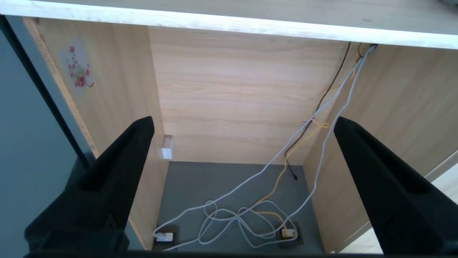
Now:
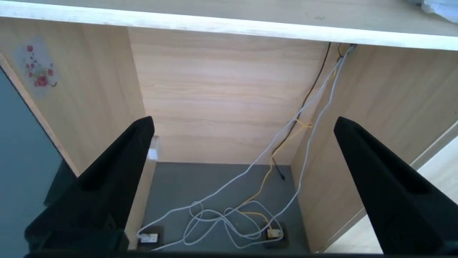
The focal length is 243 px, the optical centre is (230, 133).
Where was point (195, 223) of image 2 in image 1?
[209, 223]
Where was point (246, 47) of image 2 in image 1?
[265, 47]
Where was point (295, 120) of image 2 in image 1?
[312, 120]
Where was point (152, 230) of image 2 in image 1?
[167, 229]
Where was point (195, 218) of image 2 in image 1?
[210, 217]
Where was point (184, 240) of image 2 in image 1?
[199, 239]
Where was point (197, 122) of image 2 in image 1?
[212, 121]
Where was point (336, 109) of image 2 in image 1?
[354, 110]
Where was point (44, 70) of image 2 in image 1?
[82, 71]
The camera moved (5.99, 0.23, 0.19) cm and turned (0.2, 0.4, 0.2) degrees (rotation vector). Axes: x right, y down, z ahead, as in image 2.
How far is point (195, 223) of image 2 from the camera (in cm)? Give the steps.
Same point in image 1: (209, 223)
Lens distortion: small
Without the rotation = (209, 223) rotated by (-0.2, -0.4, -0.2) degrees = (208, 224)
Parallax in x = 208 − 195 = 13 px
Pixels from centre = 208 − 230 = -22 px
Depth = (focal length × move right − pixels from centre × move ahead) ÷ parallax = (243 × 5.99 − (-22) × 0.19) ÷ 13 = (1455.57 − (-4.18)) ÷ 13 = 1459.75 ÷ 13 = 112.3 cm
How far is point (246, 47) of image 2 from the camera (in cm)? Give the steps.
Same point in image 1: (265, 47)
Lens distortion: small
Without the rotation = (265, 47) rotated by (-0.2, -0.4, -0.2) degrees = (263, 48)
Parallax in x = 263 − 246 = 17 px
Pixels from centre = 263 − 230 = 33 px
Depth = (focal length × move right − pixels from centre × move ahead) ÷ parallax = (243 × 5.99 − 33 × 0.19) ÷ 17 = (1455.57 − 6.27) ÷ 17 = 1449.3 ÷ 17 = 85.3 cm
